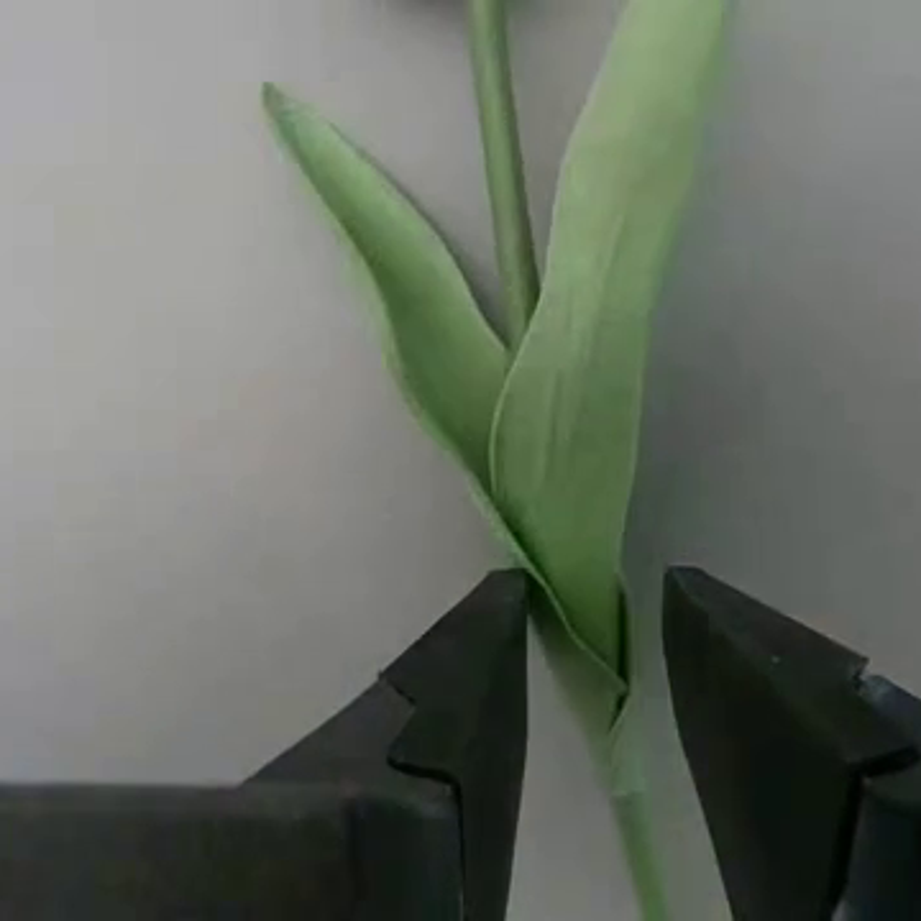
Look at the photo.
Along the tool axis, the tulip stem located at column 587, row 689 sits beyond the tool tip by 0.010m.
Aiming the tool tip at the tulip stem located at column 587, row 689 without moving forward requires 0.001m right and 0.019m down.
